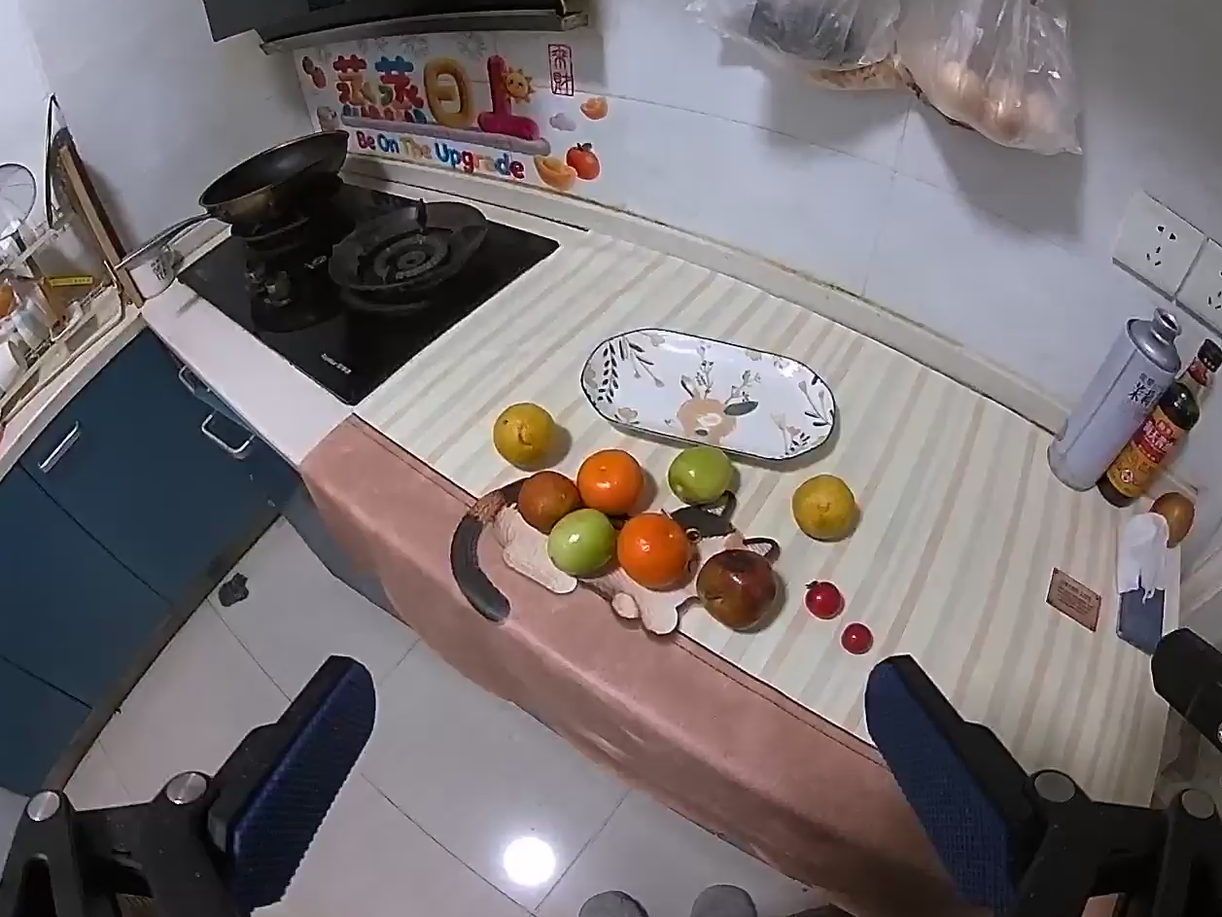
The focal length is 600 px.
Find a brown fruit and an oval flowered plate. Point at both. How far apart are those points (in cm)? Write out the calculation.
Brown fruit: pixel (547, 498), depth ≈ 52.8 cm
Oval flowered plate: pixel (795, 428), depth ≈ 61.8 cm
Offset in the image plane ≈ 26.2 cm
Depth offset = 61.8 - 52.8 = 9.0 cm
Total distance = sqrt(offset in the image plane^2 + depth offset^2) = sqrt(26.2^2 + 9.0^2) = 27.7 cm
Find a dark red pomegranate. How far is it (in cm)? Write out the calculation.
Position in the image: (737, 590)
Opposite edges: (713, 554), (764, 620)
Apparent span = sqrt((764 - 713)^2 + (620 - 554)^2) = 83 px
Actual span ≈ 7.0 cm
Distance = focal length * actual span / apparent span = 600 * 7.0 / 83 = 50.6 cm
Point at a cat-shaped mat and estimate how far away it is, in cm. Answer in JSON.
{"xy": [538, 559], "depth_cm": 54.5}
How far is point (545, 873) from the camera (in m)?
1.00
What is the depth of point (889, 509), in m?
0.57
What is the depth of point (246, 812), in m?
0.07
